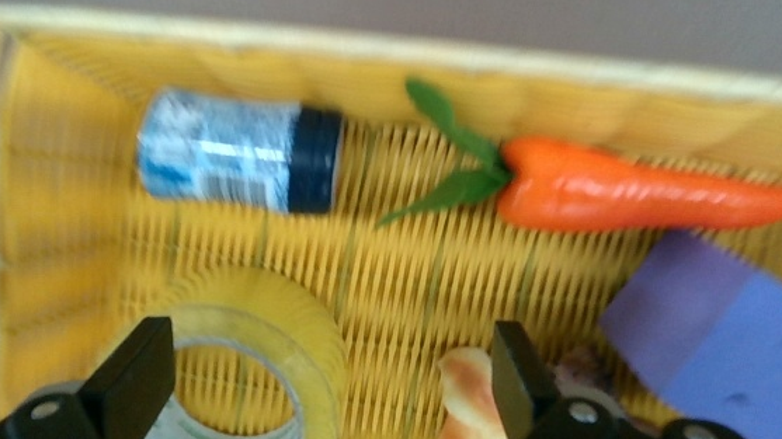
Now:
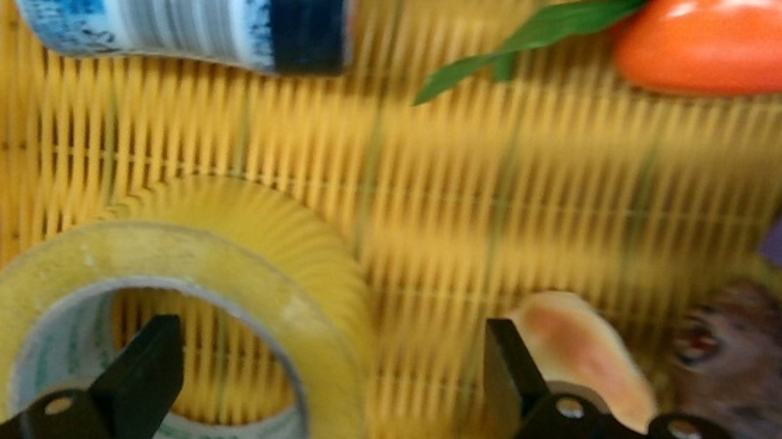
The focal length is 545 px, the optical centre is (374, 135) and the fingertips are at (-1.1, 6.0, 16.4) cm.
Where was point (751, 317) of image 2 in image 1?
[585, 367]
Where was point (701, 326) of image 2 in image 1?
[552, 371]
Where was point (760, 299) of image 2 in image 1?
[591, 355]
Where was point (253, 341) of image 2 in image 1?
[263, 376]
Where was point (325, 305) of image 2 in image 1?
[314, 353]
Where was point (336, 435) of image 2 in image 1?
out of view
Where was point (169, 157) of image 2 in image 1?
[212, 251]
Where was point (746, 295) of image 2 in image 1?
[583, 352]
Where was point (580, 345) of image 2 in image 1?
[477, 384]
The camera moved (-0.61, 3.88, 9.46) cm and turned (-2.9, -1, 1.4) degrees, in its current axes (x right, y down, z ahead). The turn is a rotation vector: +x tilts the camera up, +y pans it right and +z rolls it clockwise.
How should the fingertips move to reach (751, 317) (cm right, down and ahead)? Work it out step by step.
Same point in image 1: (585, 367)
Lens distortion: small
Without the rotation = (585, 367) rotated by (2.9, 1, -1.4) degrees = (597, 331)
Shift in x = 597 − 751 = -154 px
Pixels from centre = 597 − 374 = 223 px
Depth = (focal length × move right − pixels from centre × move ahead) ÷ shift = (545 × (-0.61) − 223 × 9.46) ÷ (-154) = (-332.45 − 2109.58) ÷ (-154) = -2442.03 ÷ (-154) = 15.9 cm
Right of the camera ≈ 11.2 cm
Down from the camera ≈ 5.4 cm
From the fingertips = (right, down, depth) − fingertips = (11.2, 5.4, 15.9) − (-1.1, 6.0, 16.4) = (12.3, -0.6, -0.5) cm
Between the fingers? no
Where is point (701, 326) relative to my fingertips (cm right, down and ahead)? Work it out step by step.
Same point in image 1: (552, 371)
Lens distortion: small
Without the rotation = (552, 371) rotated by (2.9, 1, -1.4) degrees = (564, 336)
Shift in x = 564 − 701 = -137 px
Pixels from centre = 564 − 374 = 190 px
Depth = (focal length × move right − pixels from centre × move ahead) ÷ shift = (545 × (-0.61) − 190 × 9.46) ÷ (-137) = (-332.45 − 1797.4) ÷ (-137) = -2129.85 ÷ (-137) = 15.5 cm
Right of the camera = (x − centre x) × depth ÷ focal length = (701 − 374) × 15.5 ÷ 545 = 9.3 cm
Down from the camera = (y − centre y) × depth ÷ focal length = (326 − 135) × 15.5 ÷ 545 = 5.4 cm
From the fingertips = (right, down, depth) − fingertips = (9.3, 5.4, 15.5) − (-1.1, 6.0, 16.4) = (10.4, -0.6, -0.9) cm
Between the fingers? no
